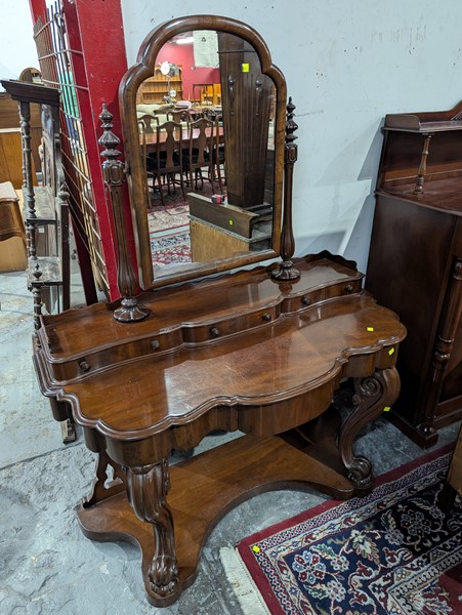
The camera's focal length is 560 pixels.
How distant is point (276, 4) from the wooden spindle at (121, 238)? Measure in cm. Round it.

Looks like 90 cm.

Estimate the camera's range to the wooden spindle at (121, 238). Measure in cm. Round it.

It's 160 cm away.

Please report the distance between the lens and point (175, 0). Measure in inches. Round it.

Looks like 64 in.

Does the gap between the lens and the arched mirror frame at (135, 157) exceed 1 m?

Yes

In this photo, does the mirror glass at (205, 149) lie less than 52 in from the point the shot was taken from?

No

